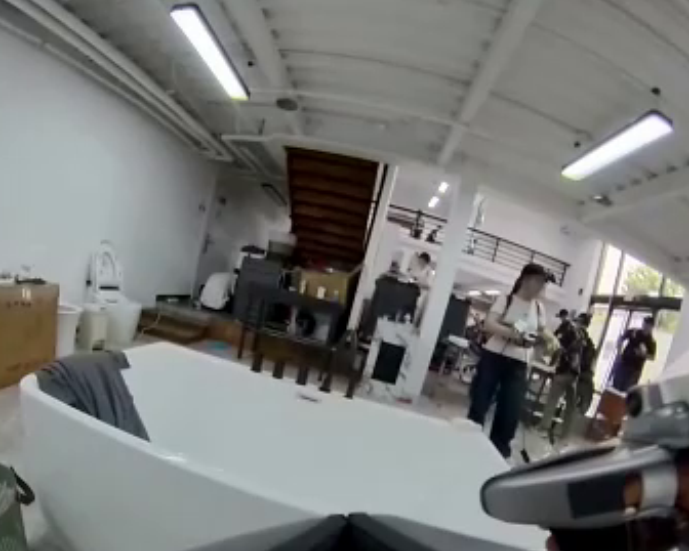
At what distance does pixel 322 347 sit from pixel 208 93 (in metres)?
3.15

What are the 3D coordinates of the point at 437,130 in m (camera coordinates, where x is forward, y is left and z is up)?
(3.221, -0.955, 1.555)

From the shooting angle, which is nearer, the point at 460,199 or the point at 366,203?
the point at 460,199

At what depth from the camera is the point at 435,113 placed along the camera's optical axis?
2950 millimetres

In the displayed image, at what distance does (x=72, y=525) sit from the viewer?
49.4cm

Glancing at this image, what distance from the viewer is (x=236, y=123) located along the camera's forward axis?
3.75 metres

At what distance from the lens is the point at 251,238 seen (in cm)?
593.2

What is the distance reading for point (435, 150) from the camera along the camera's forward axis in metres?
3.53

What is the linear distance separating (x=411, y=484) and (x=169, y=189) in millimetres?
4310

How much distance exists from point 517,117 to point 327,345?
9.728ft

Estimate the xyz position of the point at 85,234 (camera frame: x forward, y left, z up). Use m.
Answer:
(2.590, 2.509, 0.555)

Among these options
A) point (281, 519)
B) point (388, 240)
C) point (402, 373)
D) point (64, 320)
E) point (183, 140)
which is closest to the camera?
point (281, 519)

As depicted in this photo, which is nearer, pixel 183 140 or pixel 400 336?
pixel 400 336

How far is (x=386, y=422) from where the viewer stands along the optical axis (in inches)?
41.16

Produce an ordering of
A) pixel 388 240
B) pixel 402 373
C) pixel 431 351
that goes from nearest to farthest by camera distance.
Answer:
pixel 402 373
pixel 431 351
pixel 388 240

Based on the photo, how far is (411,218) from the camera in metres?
4.89

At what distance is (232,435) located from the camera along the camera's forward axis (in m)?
1.06

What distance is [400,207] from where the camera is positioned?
191.46 inches

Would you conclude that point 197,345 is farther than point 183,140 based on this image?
No

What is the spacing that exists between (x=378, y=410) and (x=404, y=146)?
10.606 feet

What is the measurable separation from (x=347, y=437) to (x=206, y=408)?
1.942 feet

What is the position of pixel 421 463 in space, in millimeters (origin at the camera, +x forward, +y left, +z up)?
(950, -288, -664)

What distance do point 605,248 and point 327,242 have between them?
6.27 meters
